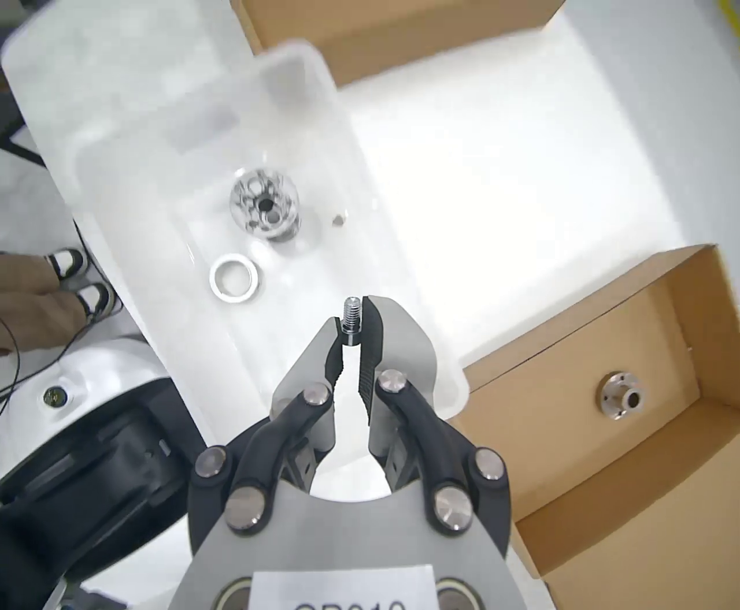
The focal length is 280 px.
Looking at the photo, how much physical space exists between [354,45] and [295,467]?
0.31 meters

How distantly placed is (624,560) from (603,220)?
0.34m

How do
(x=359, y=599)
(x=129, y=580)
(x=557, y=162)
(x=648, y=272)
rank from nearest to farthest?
1. (x=359, y=599)
2. (x=648, y=272)
3. (x=557, y=162)
4. (x=129, y=580)

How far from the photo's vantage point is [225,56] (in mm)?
274

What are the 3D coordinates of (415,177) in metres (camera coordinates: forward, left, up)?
(0.283, -0.053, 0.125)

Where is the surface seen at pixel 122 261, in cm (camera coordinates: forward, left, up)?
(20.4, 18.4, 2.8)

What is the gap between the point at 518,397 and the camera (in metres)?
0.30

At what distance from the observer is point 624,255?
0.29 m

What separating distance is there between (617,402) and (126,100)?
0.61m

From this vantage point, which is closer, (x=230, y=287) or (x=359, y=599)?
(x=359, y=599)

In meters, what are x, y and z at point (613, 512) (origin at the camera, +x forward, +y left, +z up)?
(0.254, -0.250, -0.214)

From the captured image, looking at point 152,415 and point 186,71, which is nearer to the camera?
point 186,71

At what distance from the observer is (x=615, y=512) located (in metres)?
0.25

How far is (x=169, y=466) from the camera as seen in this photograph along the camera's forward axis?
56.4 cm

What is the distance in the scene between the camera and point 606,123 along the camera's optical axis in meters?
0.28

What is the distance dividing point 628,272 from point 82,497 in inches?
37.40

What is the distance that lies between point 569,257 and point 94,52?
1.878ft

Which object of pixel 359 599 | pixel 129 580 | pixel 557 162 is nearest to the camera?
pixel 359 599

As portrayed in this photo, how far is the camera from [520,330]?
0.29 m

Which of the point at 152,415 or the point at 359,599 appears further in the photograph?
the point at 152,415

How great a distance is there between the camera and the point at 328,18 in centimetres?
27.0

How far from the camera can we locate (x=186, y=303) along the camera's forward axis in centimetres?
27.8

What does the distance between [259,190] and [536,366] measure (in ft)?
1.07
